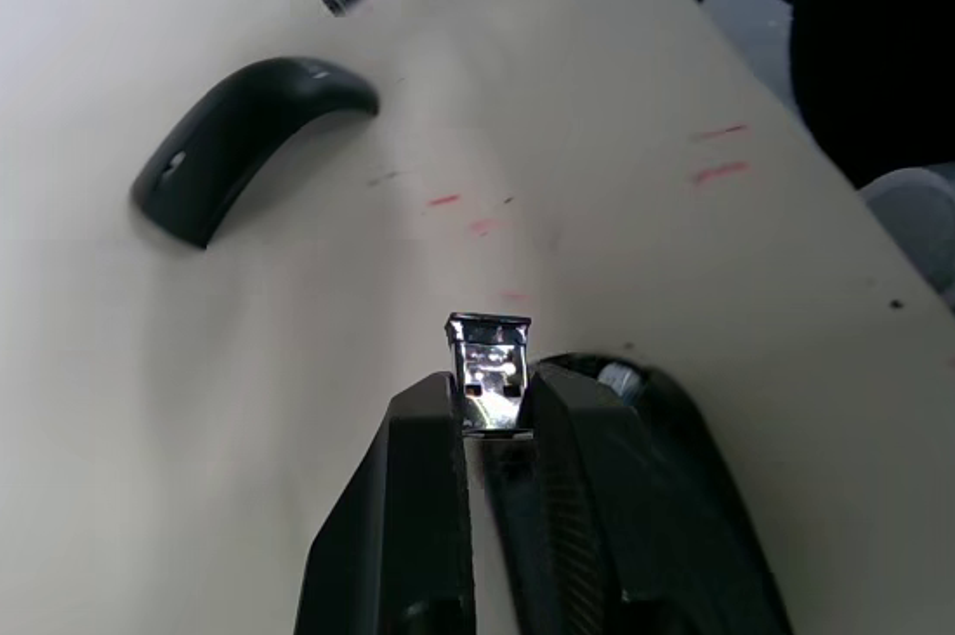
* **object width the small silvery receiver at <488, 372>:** 1 cm
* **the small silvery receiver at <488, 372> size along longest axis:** 2 cm
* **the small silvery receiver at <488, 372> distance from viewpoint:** 10 cm
